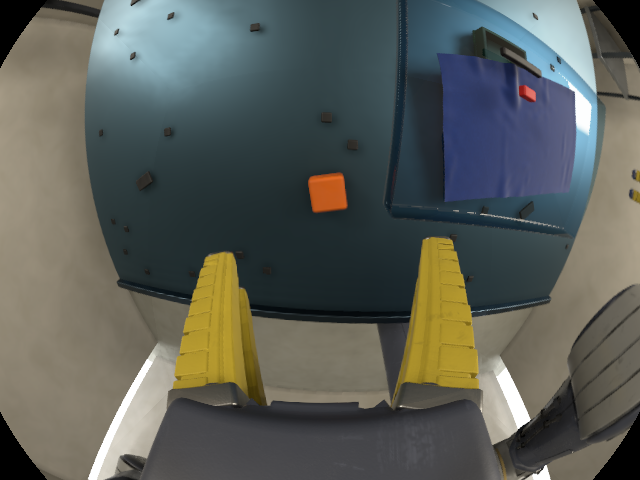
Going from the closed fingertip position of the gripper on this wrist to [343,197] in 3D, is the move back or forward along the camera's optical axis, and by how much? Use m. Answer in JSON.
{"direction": "forward", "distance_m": 0.203}

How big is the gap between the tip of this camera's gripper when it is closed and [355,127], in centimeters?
28.4

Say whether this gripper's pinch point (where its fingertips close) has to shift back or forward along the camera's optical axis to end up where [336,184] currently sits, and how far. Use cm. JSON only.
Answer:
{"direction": "forward", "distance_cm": 19.3}

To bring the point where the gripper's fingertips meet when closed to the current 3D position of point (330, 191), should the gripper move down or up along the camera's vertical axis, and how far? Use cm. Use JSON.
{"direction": "up", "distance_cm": 9.9}

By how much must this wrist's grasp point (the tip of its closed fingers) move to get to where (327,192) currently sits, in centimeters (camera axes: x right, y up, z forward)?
(0.7, 9.7, 20.0)

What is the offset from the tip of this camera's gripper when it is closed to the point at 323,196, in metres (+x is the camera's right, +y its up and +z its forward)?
(0.000, 0.091, 0.203)

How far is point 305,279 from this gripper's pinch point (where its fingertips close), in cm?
33.2

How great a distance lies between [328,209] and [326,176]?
5.4cm

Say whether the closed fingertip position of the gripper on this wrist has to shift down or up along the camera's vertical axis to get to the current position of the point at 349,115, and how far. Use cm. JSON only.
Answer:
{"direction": "up", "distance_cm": 22.8}

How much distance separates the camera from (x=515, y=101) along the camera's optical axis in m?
0.230

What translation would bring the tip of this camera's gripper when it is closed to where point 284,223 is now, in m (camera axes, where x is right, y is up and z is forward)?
(-0.073, 0.053, 0.268)

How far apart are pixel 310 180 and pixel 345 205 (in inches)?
2.76

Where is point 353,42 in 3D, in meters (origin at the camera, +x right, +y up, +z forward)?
(0.056, 0.332, 0.259)

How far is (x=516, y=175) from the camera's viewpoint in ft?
1.017

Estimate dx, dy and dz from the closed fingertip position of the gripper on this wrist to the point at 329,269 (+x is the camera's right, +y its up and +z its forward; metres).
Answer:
(0.014, -0.041, 0.309)

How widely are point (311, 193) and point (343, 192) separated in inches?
2.03

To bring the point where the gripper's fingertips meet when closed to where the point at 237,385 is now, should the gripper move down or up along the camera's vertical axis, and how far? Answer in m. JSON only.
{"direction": "down", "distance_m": 0.023}

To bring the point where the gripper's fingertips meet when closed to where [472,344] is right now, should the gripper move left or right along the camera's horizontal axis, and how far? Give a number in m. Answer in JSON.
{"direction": "right", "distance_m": 0.045}

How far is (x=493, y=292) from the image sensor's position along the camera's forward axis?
1.554 ft

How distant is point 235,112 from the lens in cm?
32.2
